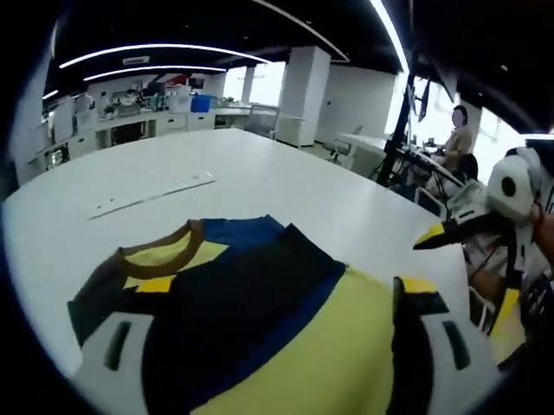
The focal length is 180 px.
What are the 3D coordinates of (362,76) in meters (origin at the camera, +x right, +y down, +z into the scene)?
(2.088, -3.423, 3.718)

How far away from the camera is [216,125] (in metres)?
2.843

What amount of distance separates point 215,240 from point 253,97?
6531mm

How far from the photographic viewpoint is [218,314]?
141mm

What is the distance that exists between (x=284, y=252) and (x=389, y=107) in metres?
4.949

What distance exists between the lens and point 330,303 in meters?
0.176

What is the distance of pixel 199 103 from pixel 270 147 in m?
2.049

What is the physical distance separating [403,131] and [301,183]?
56.6 centimetres

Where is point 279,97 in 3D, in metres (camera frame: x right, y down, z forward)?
(-0.176, -3.251, 4.923)

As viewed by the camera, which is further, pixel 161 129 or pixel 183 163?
pixel 161 129

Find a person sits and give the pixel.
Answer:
(456, 137)

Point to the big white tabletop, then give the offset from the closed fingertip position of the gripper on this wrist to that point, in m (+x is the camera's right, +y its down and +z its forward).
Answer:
(260, 173), offset (-0.059, -0.127, 0.338)

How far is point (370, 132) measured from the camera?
13.421ft

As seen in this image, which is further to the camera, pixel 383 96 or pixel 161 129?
pixel 383 96

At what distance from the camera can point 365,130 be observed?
13.581ft

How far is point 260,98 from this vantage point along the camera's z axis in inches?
210.85

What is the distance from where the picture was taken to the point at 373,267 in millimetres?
233

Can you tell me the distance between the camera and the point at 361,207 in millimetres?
393

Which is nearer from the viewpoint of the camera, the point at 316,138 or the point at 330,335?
the point at 330,335

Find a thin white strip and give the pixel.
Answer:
[152,195]
